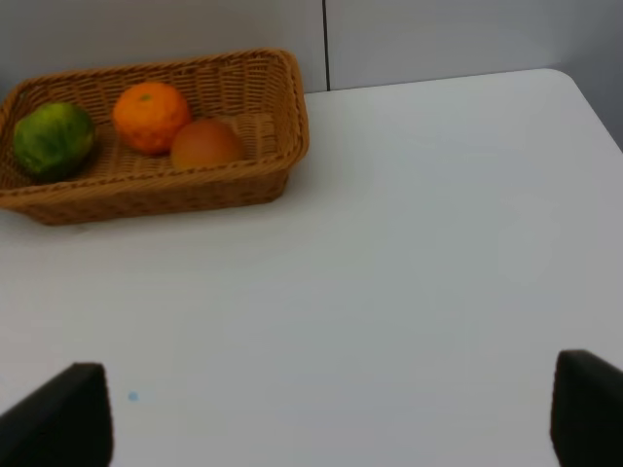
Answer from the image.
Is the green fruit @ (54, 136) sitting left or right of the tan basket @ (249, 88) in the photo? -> left
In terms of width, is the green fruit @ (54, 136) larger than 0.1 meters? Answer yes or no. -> no
